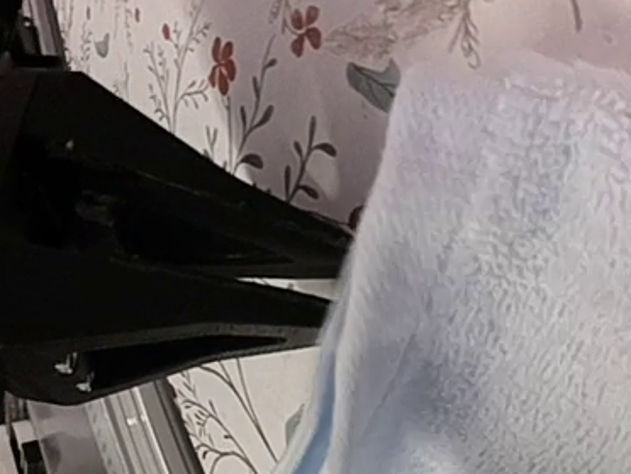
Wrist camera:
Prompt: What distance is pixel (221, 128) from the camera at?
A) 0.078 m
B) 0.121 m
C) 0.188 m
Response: C)

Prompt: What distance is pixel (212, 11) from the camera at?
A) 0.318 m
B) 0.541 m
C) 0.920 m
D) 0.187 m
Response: D)

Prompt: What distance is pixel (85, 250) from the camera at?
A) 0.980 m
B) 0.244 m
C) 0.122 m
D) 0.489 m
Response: C)

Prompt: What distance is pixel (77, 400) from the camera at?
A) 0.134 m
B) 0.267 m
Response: A)

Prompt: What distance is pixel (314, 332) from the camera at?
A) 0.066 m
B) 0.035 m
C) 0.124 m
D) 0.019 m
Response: C)

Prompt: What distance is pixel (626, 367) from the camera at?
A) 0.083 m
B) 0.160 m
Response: A)

